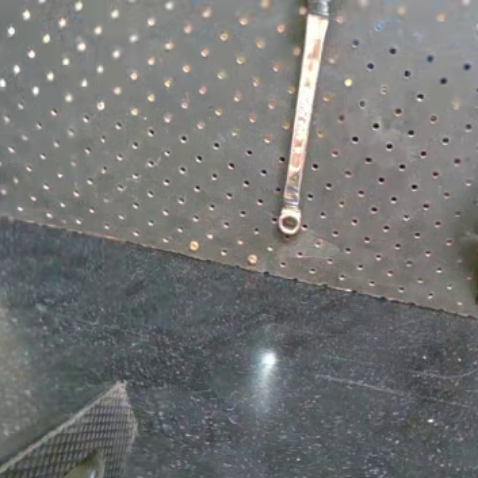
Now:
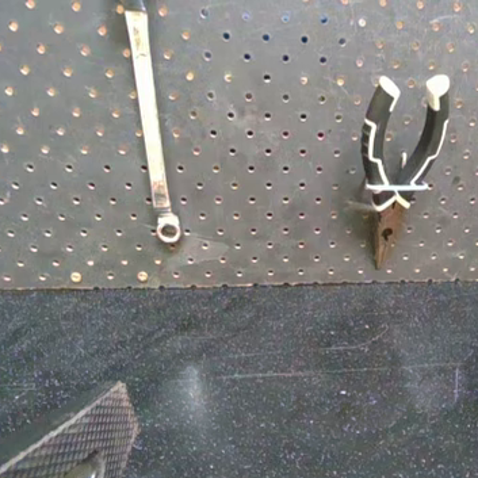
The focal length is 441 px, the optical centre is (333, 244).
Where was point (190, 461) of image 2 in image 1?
[279, 448]
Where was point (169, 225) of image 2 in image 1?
[291, 217]
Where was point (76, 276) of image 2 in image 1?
[194, 245]
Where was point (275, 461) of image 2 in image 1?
[358, 471]
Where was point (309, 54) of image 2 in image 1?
[467, 82]
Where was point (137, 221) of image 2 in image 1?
[262, 207]
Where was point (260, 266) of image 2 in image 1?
[364, 275]
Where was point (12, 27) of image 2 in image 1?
[206, 14]
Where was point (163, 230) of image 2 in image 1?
[283, 221]
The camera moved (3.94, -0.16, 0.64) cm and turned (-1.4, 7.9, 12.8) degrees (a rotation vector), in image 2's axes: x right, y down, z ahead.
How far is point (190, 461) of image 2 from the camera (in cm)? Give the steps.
Match in image 1: (279, 448)
Lens distortion: small
With the camera's turn undone = (279, 448) rotated by (1.4, -7.9, -12.8) degrees = (264, 453)
Shift in x = 264 - 190 = 74 px
Pixels from centre = 264 - 333 = -69 px
Depth = (focal length * move right - pixels from centre * move ahead) / shift = (441 * 3.94 - (-69) * 0.64) / 74 = (1737.54 - (-44.16)) / 74 = 1781.7 / 74 = 24.1 cm
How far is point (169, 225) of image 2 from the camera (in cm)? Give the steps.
Match in image 1: (291, 217)
Lens distortion: small
With the camera's turn undone = (291, 217) rotated by (1.4, -7.9, -12.8) degrees = (222, 223)
Shift in x = 222 - 169 = 53 px
Pixels from centre = 222 - 333 = -111 px
Depth = (focal length * move right - pixels from centre * move ahead) / shift = (441 * 3.94 - (-111) * 0.64) / 53 = (1737.54 - (-71.04)) / 53 = 1808.58 / 53 = 34.1 cm
